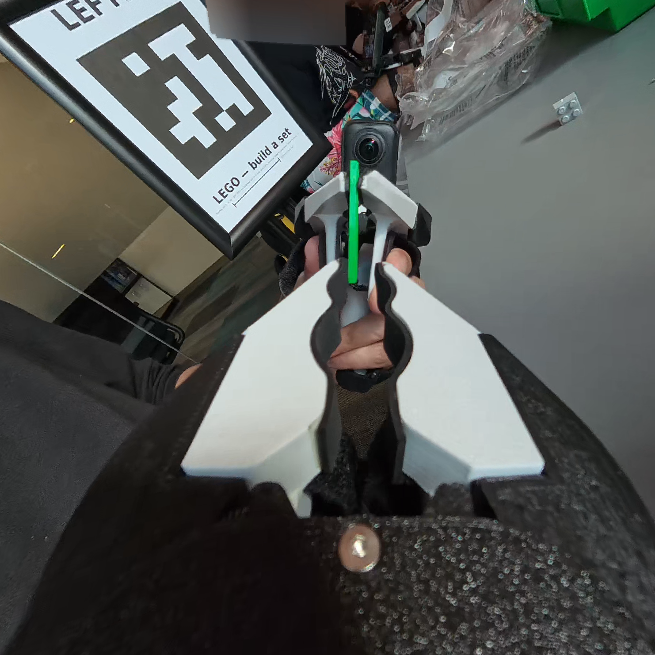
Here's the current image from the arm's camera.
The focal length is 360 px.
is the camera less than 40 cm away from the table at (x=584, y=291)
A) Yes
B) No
A)
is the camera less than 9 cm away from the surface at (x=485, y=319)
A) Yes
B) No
B)
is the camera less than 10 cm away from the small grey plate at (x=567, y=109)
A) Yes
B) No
B)
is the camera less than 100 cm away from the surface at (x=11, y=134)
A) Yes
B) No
B)
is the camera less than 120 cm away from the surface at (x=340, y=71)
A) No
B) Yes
B)
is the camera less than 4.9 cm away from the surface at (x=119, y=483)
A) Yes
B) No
B)
